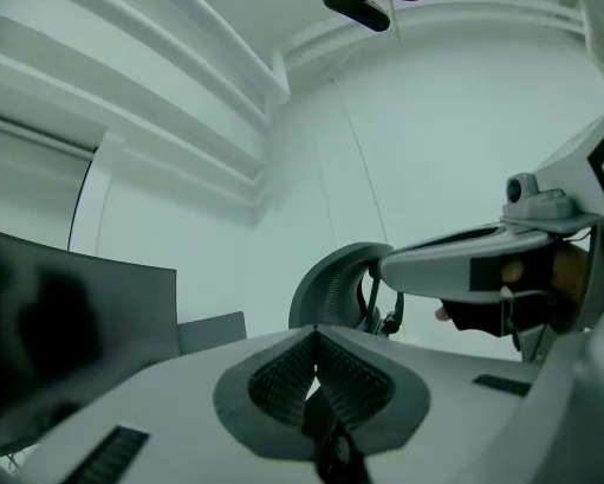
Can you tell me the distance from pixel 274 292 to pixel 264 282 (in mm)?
104

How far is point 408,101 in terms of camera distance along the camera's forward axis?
0.889 meters

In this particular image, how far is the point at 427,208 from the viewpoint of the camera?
0.793 metres

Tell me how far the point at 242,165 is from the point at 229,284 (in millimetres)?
821

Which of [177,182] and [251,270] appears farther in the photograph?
[251,270]

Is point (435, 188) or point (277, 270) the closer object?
point (435, 188)

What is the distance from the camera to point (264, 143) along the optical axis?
129.3 cm

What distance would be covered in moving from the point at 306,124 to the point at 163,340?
154.7 centimetres

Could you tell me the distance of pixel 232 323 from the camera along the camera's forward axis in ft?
2.717

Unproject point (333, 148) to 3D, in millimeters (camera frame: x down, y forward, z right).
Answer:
(-629, 1097, 210)

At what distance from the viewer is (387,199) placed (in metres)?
0.899

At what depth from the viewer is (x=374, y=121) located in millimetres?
989

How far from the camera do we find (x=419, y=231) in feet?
2.628

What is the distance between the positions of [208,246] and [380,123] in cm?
129.4

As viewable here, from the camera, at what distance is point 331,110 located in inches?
45.42

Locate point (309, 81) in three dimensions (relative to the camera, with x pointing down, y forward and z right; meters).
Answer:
(-1.517, 1.325, 0.048)

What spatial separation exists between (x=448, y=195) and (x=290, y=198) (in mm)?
956

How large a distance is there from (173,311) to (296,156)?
1.187m

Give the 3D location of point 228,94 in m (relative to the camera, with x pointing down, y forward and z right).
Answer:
(-0.701, 0.669, -0.360)

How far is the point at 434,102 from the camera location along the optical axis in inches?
31.63
